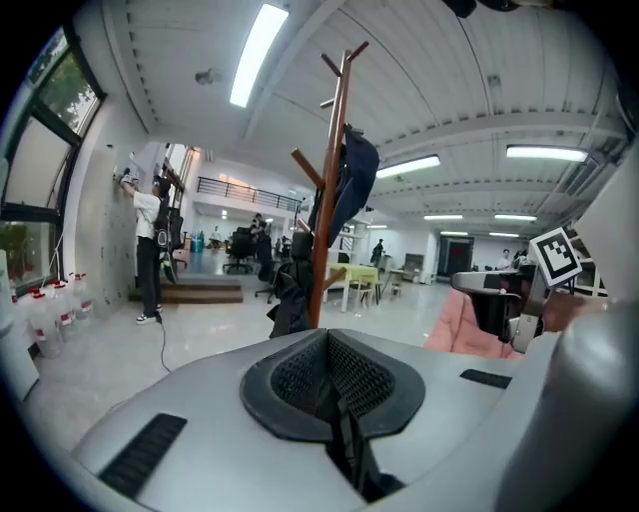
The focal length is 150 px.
Do you see a coat rack anywhere? Answer in JSON. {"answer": true}
Not the pixel distance, the real one: how far is the spot at column 365, row 271 from the spot at column 345, row 317, in centimeters? Answer in JSON. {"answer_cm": 83}
What's the depth to the spot at column 337, row 150, in centimeters? Answer in JSON. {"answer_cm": 28}
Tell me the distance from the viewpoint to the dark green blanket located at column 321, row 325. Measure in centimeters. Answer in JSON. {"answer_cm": null}
